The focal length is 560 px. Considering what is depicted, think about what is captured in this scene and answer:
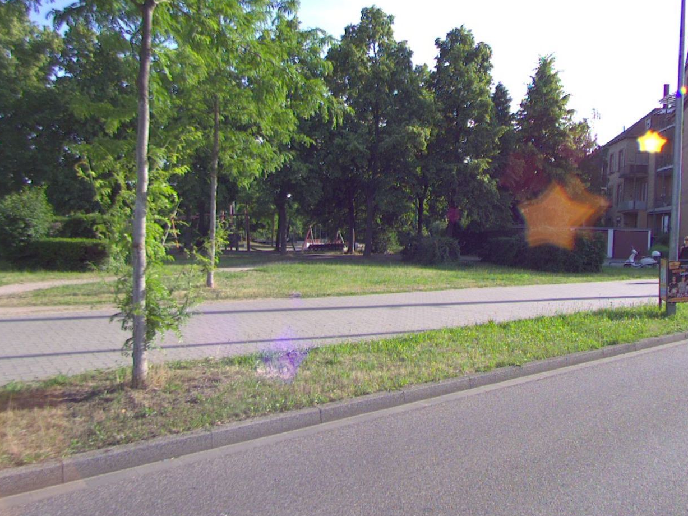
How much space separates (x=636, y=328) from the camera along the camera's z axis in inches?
372

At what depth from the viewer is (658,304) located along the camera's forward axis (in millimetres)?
12523

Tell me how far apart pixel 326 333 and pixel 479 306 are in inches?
184

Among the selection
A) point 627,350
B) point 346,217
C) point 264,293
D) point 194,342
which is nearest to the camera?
point 194,342

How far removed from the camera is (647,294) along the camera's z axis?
15.1 metres

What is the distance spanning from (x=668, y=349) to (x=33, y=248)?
54.8 feet

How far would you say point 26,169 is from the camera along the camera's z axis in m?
32.5

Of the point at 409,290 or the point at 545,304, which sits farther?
the point at 409,290

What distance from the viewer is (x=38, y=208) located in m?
17.3

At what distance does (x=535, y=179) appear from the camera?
103ft

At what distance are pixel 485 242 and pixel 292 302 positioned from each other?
21114 mm

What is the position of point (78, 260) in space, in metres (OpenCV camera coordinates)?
(-8.21, 0.07, 17.74)

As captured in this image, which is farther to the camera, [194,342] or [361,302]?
[361,302]

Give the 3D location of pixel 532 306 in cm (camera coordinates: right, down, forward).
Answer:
(405, 100, 1172)

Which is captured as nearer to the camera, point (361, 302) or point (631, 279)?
point (361, 302)

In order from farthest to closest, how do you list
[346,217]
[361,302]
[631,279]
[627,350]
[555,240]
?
[346,217] → [555,240] → [631,279] → [361,302] → [627,350]

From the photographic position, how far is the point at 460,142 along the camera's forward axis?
93.9ft

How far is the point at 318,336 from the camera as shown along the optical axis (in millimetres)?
7751

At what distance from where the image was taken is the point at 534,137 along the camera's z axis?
3379 cm

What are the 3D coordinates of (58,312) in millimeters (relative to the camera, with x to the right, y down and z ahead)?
(-4463, 825, 8981)

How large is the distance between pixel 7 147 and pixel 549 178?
92.1 ft

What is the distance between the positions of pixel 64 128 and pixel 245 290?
18.8 meters

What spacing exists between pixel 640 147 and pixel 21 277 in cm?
6178
